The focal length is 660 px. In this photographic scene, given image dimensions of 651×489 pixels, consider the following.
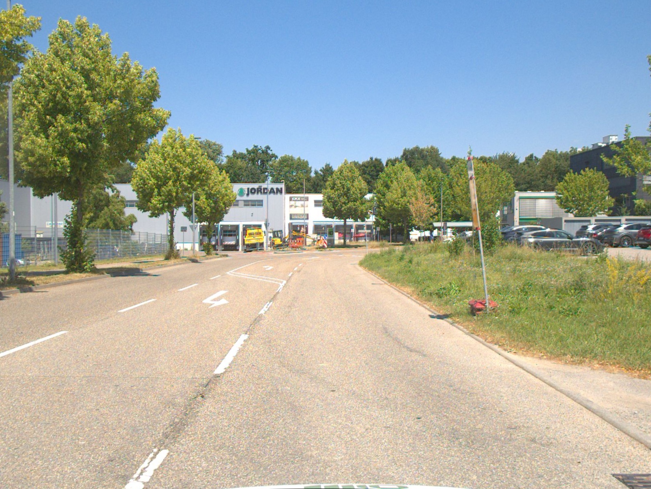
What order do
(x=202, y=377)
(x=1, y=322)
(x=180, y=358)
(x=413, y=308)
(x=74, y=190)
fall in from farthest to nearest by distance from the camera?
(x=74, y=190) > (x=413, y=308) > (x=1, y=322) > (x=180, y=358) > (x=202, y=377)

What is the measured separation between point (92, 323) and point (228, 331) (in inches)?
107

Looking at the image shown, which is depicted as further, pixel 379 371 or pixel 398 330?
pixel 398 330

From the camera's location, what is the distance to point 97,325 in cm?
1155

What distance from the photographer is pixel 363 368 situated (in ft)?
25.9

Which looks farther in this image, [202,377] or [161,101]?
[161,101]

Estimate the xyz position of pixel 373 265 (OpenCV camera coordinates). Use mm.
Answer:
(2535, 1081, 34648)

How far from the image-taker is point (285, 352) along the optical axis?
8.95 m

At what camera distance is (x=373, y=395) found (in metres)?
6.48

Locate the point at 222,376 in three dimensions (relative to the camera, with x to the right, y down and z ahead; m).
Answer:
(-1.19, 1.46, 7.64)

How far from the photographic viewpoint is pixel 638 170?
13.3m

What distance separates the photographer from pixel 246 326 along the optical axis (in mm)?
11668

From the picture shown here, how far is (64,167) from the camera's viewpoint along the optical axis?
71.6 ft

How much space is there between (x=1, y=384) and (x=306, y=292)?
12804mm

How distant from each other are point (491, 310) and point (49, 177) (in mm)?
16429

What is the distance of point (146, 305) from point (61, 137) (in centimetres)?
933

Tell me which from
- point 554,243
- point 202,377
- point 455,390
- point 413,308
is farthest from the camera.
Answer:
point 554,243

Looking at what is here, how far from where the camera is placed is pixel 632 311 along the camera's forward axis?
35.1ft

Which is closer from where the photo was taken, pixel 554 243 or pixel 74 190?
pixel 74 190

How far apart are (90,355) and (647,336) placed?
741 centimetres

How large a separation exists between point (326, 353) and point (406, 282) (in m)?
13.4

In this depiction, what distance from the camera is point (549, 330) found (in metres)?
9.97

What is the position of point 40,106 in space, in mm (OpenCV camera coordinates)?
(-9637, -4445, 22112)
